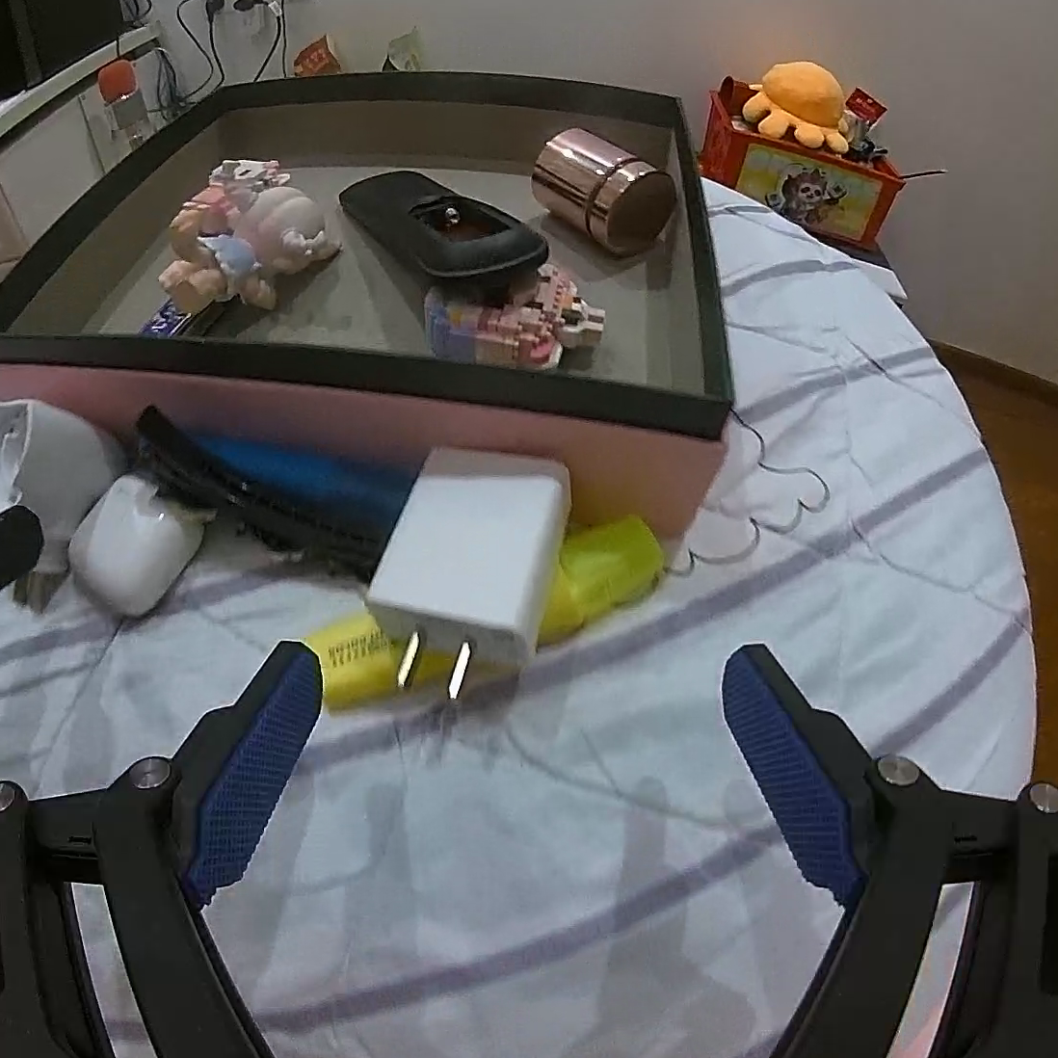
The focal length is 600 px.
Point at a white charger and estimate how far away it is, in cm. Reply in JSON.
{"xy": [477, 554], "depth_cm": 13.8}
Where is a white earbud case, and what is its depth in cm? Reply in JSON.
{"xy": [136, 543], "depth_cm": 15.3}
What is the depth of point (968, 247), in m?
0.999
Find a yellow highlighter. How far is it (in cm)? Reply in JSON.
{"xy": [607, 572], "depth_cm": 16.0}
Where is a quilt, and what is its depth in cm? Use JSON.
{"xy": [530, 848], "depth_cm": 12.8}
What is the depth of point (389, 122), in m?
0.286
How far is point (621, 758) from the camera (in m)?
0.142
